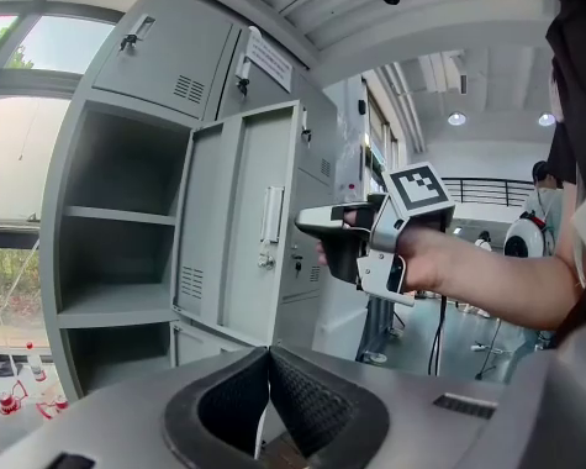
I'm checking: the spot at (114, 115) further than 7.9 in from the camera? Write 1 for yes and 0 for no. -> 1
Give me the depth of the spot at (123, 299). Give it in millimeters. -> 313 mm
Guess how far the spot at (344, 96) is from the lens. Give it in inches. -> 79.0 in
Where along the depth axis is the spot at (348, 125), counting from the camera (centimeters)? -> 114.0 cm
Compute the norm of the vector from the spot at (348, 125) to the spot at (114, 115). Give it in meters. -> 1.222 m
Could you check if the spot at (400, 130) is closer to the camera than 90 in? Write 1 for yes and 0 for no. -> 0
